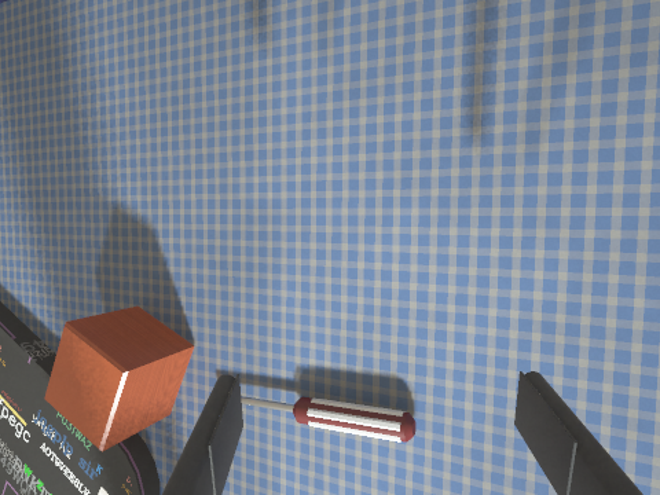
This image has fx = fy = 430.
**Question:** the screwdriver located at <345, 417> further from lens than the tray located at <2, 413>
True or false?
**Answer:** false

**Question:** the cube located at <117, 374> further from lens than pixel <41, 51>
True or false?
**Answer:** false

**Question:** pixel <294, 388> further from lens than pixel <425, 332>
True or false?
**Answer:** true

